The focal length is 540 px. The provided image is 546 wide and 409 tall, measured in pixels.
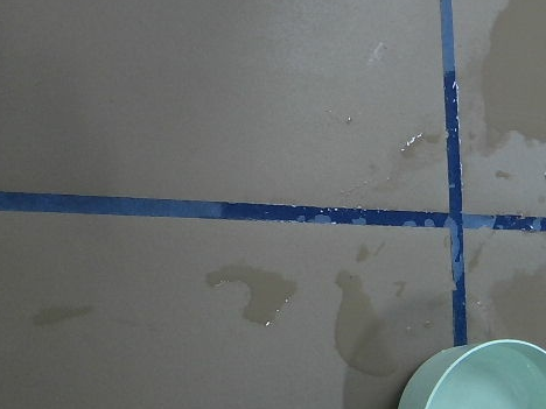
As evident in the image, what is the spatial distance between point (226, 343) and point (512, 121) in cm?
25.3

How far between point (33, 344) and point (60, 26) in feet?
0.55

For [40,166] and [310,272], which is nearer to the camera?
[40,166]

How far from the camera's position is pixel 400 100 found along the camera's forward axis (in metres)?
0.36

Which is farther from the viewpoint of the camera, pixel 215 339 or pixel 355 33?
pixel 355 33

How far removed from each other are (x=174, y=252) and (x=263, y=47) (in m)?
0.14

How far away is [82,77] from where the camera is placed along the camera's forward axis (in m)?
0.30

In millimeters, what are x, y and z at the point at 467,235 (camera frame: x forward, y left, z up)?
(364, -131, -21)

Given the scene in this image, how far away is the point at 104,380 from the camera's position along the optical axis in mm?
288

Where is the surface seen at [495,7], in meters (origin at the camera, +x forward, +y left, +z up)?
(0.389, -0.163, 0.145)

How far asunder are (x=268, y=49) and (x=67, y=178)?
0.14 meters

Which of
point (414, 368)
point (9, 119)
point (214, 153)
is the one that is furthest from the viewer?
point (414, 368)

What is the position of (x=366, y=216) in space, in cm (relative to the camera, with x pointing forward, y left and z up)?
(34.3, -5.9, -0.7)

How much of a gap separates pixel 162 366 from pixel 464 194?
0.22 metres

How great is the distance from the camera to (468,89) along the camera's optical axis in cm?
37.5

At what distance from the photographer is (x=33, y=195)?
0.934 feet

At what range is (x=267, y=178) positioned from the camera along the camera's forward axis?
1.065 feet

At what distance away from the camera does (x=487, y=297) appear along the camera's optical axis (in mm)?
365

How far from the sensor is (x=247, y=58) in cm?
32.7

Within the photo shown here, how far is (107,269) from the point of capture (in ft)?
0.96

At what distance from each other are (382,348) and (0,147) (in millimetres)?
246

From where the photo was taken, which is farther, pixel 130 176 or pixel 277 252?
pixel 277 252

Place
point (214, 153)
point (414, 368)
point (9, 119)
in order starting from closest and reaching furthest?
point (9, 119)
point (214, 153)
point (414, 368)
